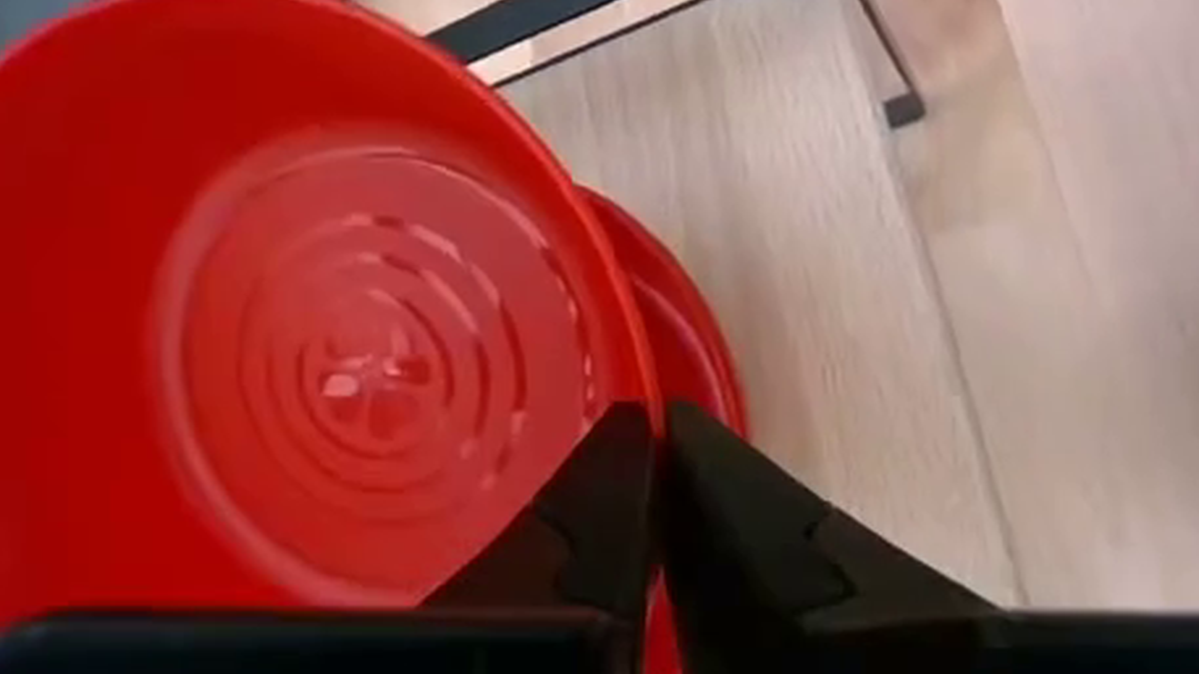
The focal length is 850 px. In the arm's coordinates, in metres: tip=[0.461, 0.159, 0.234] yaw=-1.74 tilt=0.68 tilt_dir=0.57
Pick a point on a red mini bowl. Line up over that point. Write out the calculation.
Red mini bowl: pixel (253, 344)
Going straight down, the gripper lands at: (825, 422)
Offset right in the image ~ -0.082 m
Offset up in the image ~ 0.015 m
Image right, in the arm's axes = (cos(yaw), sin(yaw)) = (cos(-1.74), sin(-1.74)) = (-0.168, -0.986)
Image up, in the arm's axes = (-sin(yaw), cos(yaw)) = (0.986, -0.168)
Move = offset right * image right + offset up * image up = -0.082 * (-0.168, -0.986) + 0.015 * (0.986, -0.168) = (0.029, 0.078) m
Target = tip + move = (0.461, 0.159) + (0.029, 0.078) = (0.490, 0.237) m
Length of the move = sqrt(0.029**2 + 0.078**2) = 0.083 m
Already lined up (within 0.02 m)? 0.083 >= 0.02, so no
